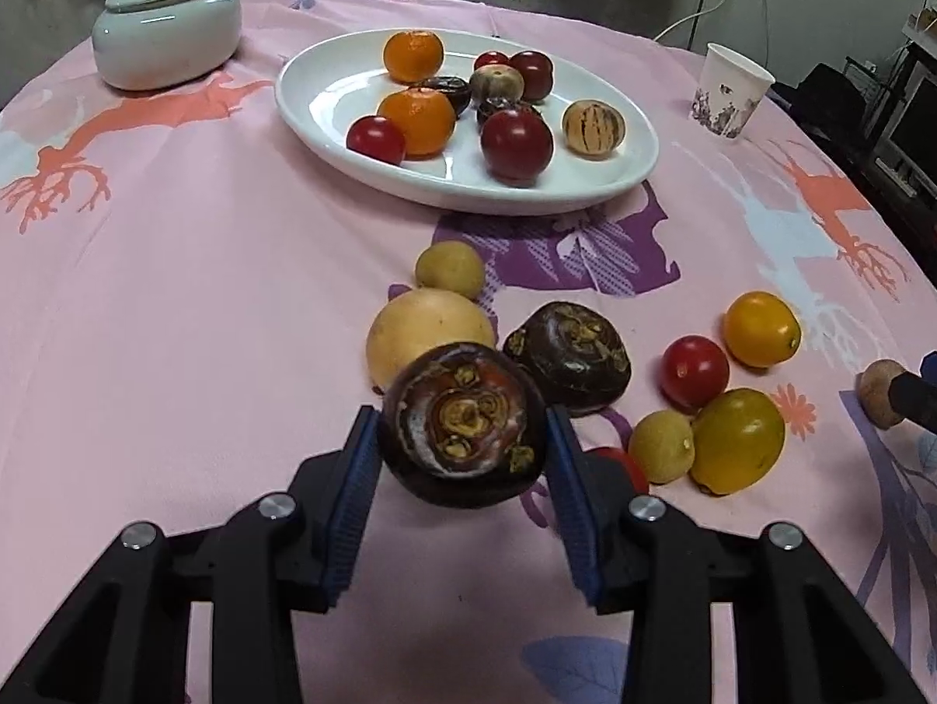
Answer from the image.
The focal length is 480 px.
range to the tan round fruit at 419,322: 160 mm
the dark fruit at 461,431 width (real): 38 mm
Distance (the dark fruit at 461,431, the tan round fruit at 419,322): 63 mm
